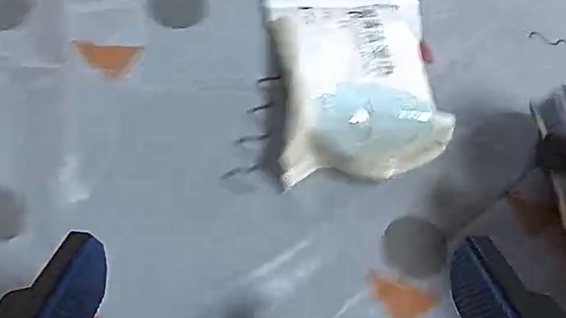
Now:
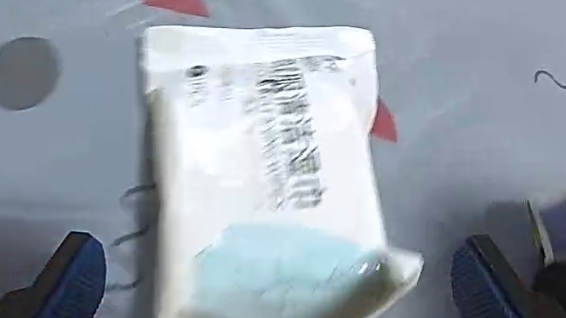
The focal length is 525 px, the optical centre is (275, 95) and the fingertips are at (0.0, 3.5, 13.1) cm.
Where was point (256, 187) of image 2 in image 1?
[352, 64]
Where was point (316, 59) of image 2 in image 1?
[382, 6]
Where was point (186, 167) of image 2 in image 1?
[306, 54]
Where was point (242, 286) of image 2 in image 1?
[345, 119]
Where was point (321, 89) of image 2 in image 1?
[388, 18]
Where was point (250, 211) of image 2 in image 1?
[350, 76]
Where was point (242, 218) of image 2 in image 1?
[346, 79]
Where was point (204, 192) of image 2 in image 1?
[319, 66]
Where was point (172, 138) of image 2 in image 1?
[295, 39]
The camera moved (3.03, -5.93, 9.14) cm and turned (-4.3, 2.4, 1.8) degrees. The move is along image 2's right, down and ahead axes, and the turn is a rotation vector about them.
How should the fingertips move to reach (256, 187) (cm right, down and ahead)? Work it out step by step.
Match in image 1: (352, 64)
Lens distortion: small
Without the rotation = (352, 64) rotated by (4.3, -2.4, -1.8) degrees = (329, 22)
Shift in y = 22 - 187 = -165 px
Pixels from centre = 22 - 95 = -73 px
Depth = (focal length * move down - pixels from centre * move ahead) / shift = (525 * (-5.93) - (-73) * 9.14) / (-165) = (-3113.25 - (-667.22)) / (-165) = -2446.03 / (-165) = 14.8 cm
Right of the camera = (x - centre x) * depth / focal length = (256 - 275) * 14.8 / 525 = -0.5 cm
Down from the camera = (y - centre y) * depth / focal length = (187 - 95) * 14.8 / 525 = 2.6 cm
Offset = (right, down, depth) - fingertips = (-0.5, 2.6, 14.8) - (0.0, 3.5, 13.1) = (-0.5, -0.9, 1.7) cm
Between the fingers? no
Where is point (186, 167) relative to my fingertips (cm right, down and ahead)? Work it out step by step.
Match in image 1: (306, 54)
Lens distortion: small
Without the rotation = (306, 54) rotated by (4.3, -2.4, -1.8) degrees = (282, 14)
Shift in y = 14 - 167 = -153 px
Pixels from centre = 14 - 95 = -81 px
Depth = (focal length * move down - pixels from centre * move ahead) / shift = (525 * (-5.93) - (-81) * 9.14) / (-153) = (-3113.25 - (-740.34)) / (-153) = -2372.91 / (-153) = 15.5 cm
Right of the camera = (x - centre x) * depth / focal length = (186 - 275) * 15.5 / 525 = -2.6 cm
Down from the camera = (y - centre y) * depth / focal length = (167 - 95) * 15.5 / 525 = 2.1 cm
Offset = (right, down, depth) - fingertips = (-2.6, 2.1, 15.5) - (0.0, 3.5, 13.1) = (-2.6, -1.4, 2.4) cm
Between the fingers? no
